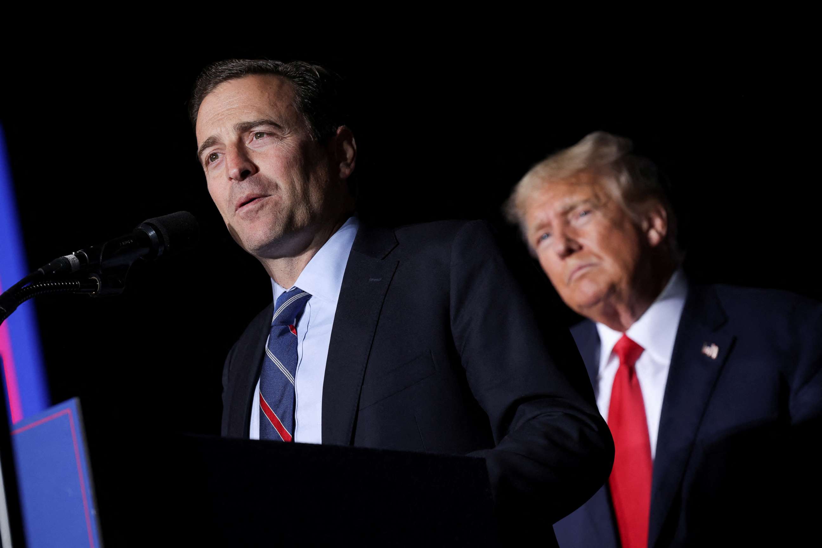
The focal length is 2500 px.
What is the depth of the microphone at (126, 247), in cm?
275.9
